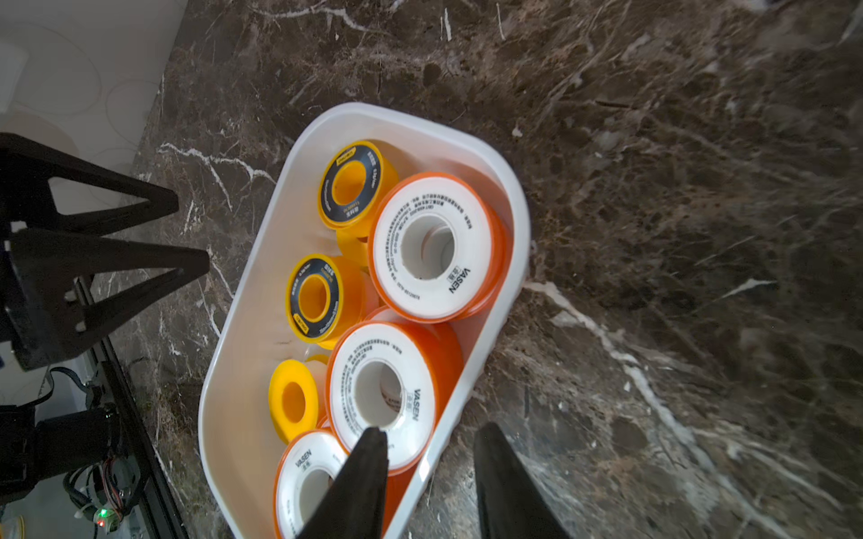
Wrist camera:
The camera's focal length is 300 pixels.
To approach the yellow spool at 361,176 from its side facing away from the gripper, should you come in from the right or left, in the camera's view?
Left.
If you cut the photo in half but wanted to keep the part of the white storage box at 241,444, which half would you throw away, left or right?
Right.
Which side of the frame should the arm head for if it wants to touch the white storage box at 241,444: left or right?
Left.
